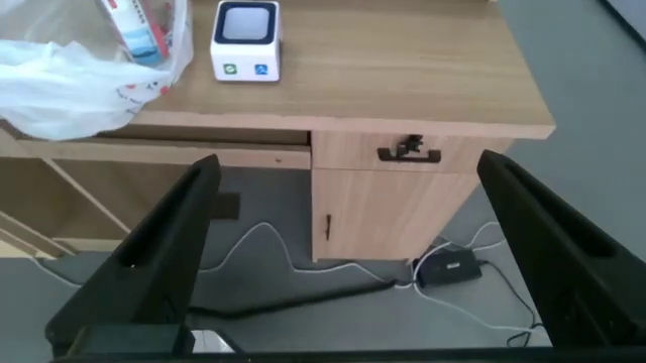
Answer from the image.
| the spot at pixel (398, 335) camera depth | 40.7 in |
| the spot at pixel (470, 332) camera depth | 41.1 in |
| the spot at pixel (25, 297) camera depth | 33.4 in |
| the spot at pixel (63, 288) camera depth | 34.0 in |
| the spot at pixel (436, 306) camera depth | 42.5 in |
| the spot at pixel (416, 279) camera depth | 43.7 in |
